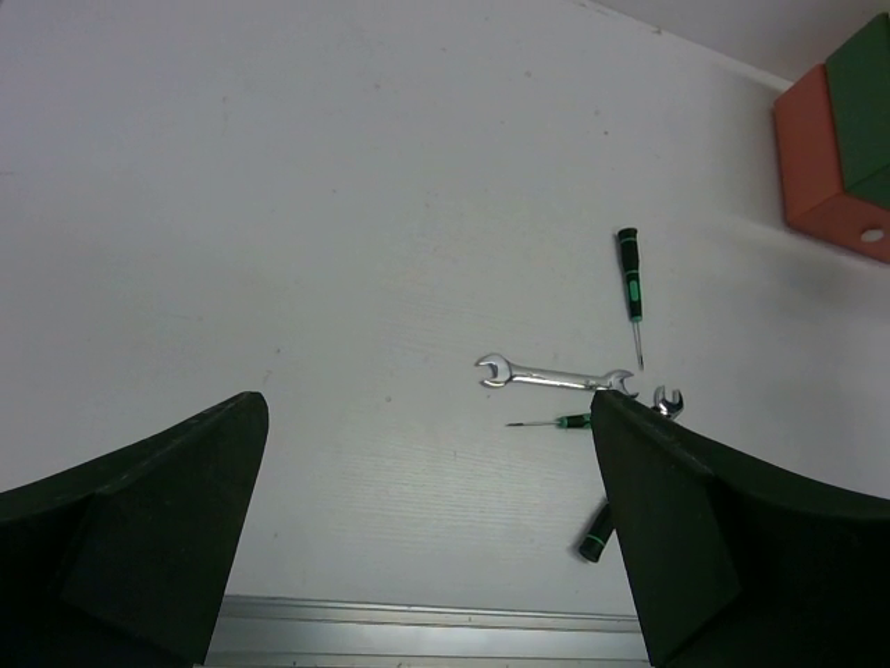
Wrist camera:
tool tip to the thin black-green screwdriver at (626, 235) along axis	13.5 inches
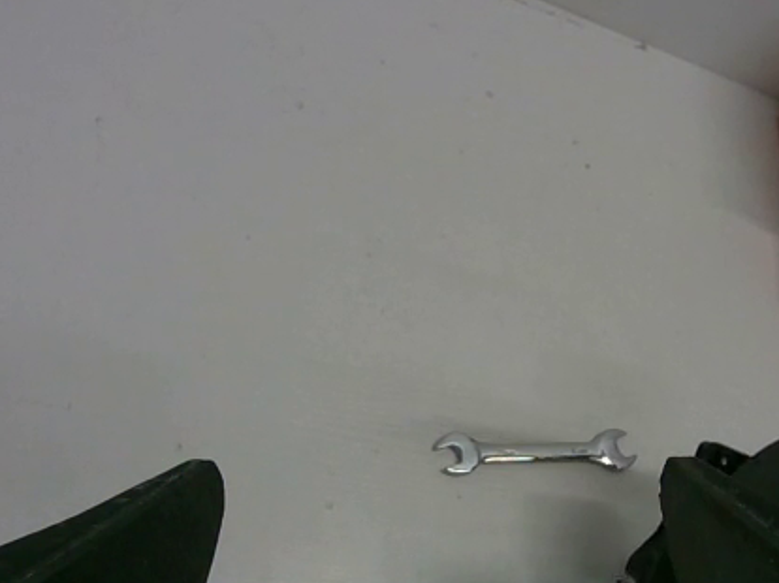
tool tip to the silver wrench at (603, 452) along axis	8.4 inches
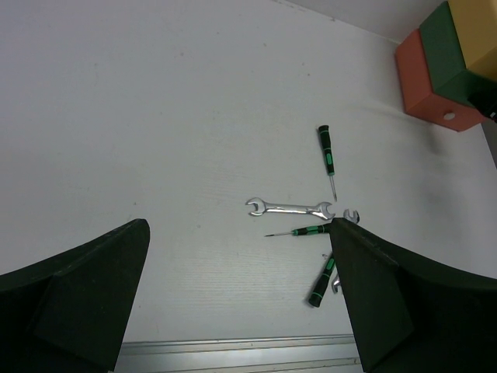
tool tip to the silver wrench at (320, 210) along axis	8.3 inches
